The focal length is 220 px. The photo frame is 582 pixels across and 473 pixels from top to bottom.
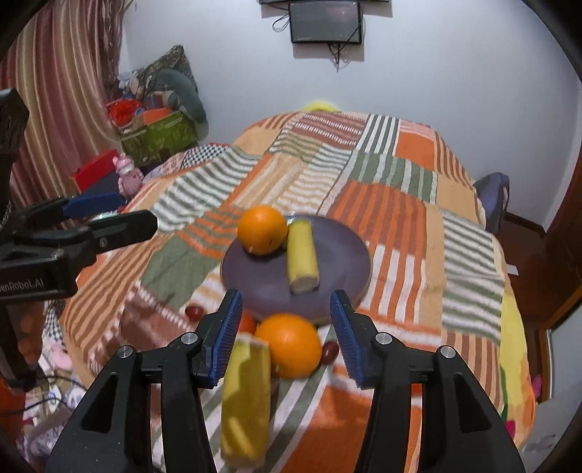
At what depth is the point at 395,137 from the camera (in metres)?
0.541

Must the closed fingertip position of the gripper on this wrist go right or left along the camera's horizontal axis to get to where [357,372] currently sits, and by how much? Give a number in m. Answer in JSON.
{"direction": "right", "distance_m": 0.024}

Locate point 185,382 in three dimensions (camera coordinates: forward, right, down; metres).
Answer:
(0.054, -0.030, 0.043)

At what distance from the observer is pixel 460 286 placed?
0.239 metres

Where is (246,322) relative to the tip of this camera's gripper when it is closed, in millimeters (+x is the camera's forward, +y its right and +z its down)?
(74, -38, 41)

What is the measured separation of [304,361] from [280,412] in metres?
0.055

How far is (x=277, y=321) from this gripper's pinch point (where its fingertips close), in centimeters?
6.6

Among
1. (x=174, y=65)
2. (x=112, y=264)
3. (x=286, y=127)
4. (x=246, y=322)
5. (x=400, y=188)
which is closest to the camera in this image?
(x=246, y=322)

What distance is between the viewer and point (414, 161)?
1.538 feet

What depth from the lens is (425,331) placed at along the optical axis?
20.8cm

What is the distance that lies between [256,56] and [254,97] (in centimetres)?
29.7

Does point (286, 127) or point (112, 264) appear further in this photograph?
point (286, 127)

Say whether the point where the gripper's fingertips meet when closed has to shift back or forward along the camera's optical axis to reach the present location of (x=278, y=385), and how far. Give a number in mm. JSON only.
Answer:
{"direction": "forward", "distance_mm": 54}

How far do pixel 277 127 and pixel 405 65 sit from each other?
992 millimetres

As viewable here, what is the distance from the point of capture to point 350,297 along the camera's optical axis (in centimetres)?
23.6

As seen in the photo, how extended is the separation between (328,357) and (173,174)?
47.5 cm

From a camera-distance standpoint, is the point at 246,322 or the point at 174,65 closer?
the point at 246,322

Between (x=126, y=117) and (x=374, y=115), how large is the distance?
1626mm

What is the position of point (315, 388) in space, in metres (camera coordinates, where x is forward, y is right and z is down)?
(0.176, 0.029, 0.137)

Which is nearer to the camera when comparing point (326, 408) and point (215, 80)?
point (326, 408)

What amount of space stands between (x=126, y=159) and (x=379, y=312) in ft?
3.575

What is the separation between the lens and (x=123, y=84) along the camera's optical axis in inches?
44.67

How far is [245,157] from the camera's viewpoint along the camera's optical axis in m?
0.523

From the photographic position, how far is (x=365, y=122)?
58.9 cm

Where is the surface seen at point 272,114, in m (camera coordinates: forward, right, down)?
(1.328, -0.080, -0.843)

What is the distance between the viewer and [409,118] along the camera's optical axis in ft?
3.438

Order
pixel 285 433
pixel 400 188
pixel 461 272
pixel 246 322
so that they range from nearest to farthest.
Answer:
pixel 285 433
pixel 246 322
pixel 461 272
pixel 400 188
